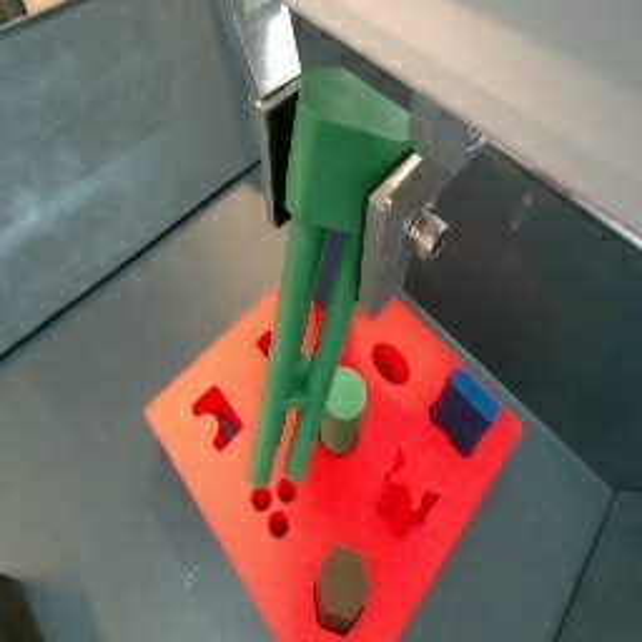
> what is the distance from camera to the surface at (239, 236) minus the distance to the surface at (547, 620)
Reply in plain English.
Around 17.1 centimetres deeper.
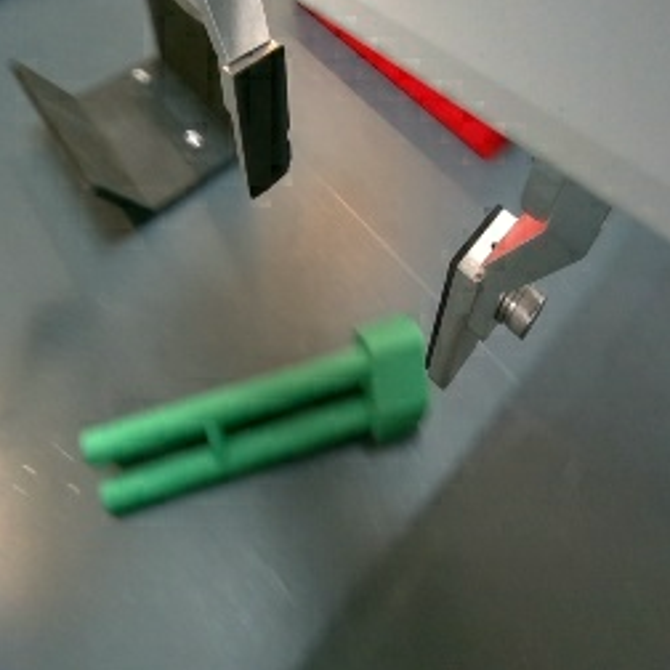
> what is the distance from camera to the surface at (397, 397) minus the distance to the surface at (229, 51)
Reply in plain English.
Around 4.5 centimetres deeper.
